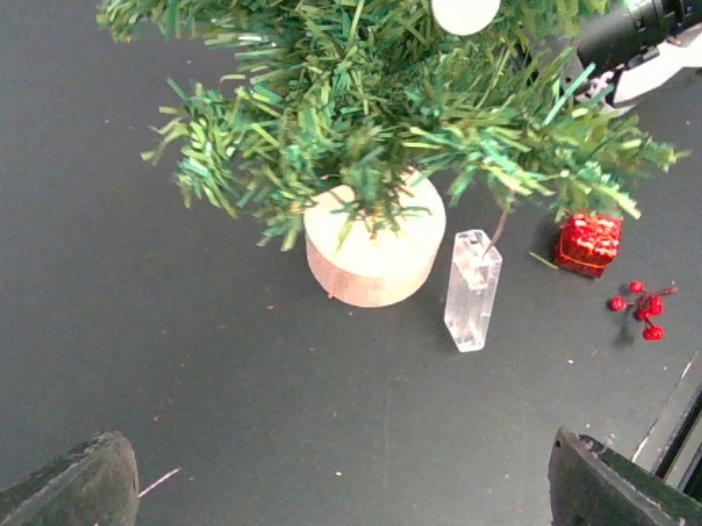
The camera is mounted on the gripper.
depth to point (676,305) (millimeters): 387
point (324,106) depth from viewpoint (millimeters): 179
distance camera to point (314,317) (millimeters): 372
more remote of point (146,412) and point (659,258): point (659,258)
distance point (676,305) to point (301,265) (millimeters): 274
depth at point (301,265) (millimeters): 390
point-to-point distance point (659,258)–point (314,317) (millimeters): 263
